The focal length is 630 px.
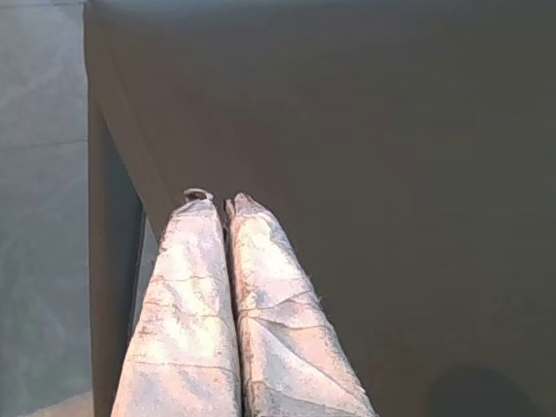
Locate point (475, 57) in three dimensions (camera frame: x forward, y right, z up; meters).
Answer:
(0.423, 0.119, 0.092)

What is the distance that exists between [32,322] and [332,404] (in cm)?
89.4

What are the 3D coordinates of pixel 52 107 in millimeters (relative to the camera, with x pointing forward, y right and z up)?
(1291, -475, 216)

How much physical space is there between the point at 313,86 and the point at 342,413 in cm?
29.2

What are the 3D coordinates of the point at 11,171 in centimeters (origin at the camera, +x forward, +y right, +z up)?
(112.1, -49.7, 7.2)

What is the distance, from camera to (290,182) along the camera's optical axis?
29.1cm

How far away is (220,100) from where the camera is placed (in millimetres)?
338

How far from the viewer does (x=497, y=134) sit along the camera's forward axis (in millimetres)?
355

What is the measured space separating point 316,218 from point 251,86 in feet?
0.360

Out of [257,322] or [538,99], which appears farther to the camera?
[538,99]

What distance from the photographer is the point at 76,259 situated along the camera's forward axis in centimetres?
100.0

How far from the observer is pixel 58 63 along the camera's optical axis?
1.419 meters

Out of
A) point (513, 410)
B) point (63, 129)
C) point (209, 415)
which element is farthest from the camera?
point (63, 129)

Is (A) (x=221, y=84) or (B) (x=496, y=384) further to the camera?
(A) (x=221, y=84)

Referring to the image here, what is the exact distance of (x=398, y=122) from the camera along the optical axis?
0.347m

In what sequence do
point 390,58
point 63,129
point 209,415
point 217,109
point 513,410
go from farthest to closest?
point 63,129
point 390,58
point 217,109
point 513,410
point 209,415

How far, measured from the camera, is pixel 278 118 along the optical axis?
332 millimetres

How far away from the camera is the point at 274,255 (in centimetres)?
11.2

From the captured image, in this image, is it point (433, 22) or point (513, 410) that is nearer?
point (513, 410)

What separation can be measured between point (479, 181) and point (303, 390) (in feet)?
0.818

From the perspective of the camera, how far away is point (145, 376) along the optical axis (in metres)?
0.088

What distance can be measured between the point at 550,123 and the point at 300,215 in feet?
0.569

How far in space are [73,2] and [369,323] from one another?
5.355 ft
